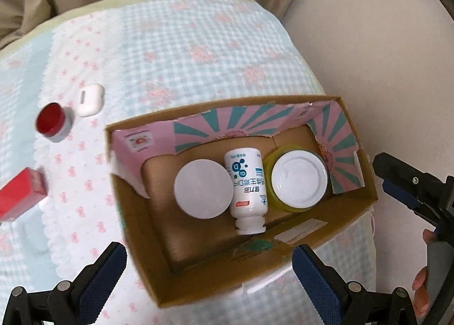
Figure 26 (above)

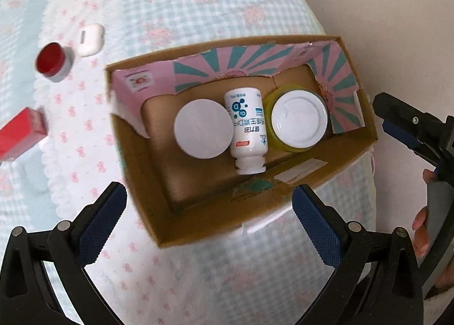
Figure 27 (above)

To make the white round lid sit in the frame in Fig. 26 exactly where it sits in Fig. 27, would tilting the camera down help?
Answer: yes
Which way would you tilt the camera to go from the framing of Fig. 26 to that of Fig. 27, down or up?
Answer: down
